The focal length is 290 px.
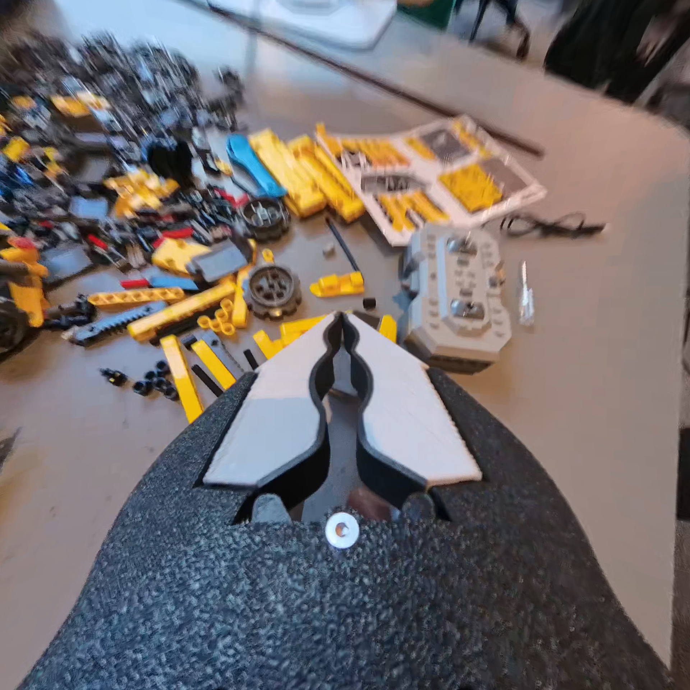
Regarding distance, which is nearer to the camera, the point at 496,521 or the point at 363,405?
the point at 496,521

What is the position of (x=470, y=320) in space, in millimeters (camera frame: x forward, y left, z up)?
(173, -75, 14)

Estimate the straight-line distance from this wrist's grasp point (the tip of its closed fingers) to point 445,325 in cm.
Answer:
6.4

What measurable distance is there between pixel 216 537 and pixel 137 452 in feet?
0.477

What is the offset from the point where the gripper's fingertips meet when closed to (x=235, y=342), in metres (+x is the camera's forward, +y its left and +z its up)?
(0.038, 0.072, -0.012)

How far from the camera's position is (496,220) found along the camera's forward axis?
0.262m

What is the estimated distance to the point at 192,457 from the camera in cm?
6.8

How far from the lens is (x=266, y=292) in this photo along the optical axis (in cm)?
19.4

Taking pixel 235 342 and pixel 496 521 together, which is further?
pixel 235 342

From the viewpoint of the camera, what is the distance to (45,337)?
180 mm

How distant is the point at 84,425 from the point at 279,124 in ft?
0.984

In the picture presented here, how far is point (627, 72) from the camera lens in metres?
1.321

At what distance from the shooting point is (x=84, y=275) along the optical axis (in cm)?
20.0

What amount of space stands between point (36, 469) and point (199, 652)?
184 millimetres

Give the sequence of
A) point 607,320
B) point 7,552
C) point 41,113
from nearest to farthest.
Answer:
1. point 7,552
2. point 607,320
3. point 41,113

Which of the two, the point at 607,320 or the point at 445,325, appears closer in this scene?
the point at 445,325

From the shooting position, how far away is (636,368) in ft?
0.699

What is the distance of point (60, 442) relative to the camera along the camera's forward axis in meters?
0.158

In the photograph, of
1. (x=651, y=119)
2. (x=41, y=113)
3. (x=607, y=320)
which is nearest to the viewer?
(x=607, y=320)

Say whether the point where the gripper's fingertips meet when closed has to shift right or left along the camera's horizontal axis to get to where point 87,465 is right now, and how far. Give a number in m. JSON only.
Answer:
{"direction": "left", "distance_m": 0.138}

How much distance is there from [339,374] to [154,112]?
0.300 meters

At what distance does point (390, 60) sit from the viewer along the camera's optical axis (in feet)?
1.158

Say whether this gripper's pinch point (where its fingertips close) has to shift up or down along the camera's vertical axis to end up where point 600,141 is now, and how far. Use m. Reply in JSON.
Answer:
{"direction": "up", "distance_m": 0.218}

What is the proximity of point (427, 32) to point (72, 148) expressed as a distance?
0.453 m

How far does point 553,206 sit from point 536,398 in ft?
0.656

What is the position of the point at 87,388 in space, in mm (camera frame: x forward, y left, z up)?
(171, 152, -26)

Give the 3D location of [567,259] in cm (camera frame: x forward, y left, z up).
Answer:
(25.1, -19.3, 7.4)
